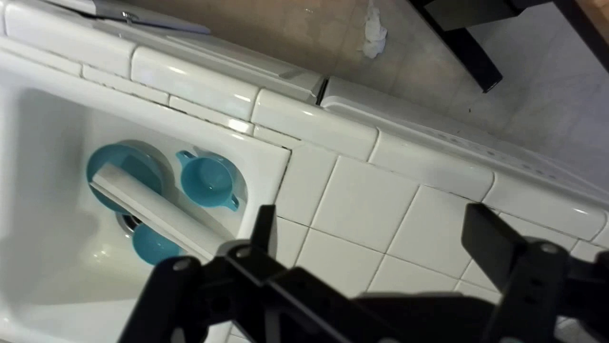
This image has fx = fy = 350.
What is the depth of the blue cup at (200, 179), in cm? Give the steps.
Physical size ≈ 9.5 cm
Edges: (181, 178), (233, 182)
Size in the image = √((233 − 181)² + (182 − 178)²) = 52 px
Depth = focal length × physical size ÷ size in the image = 350 × 9.5 ÷ 52 = 63.9 cm
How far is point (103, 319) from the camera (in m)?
0.678
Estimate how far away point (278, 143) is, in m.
0.450
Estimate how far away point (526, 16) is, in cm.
119.4
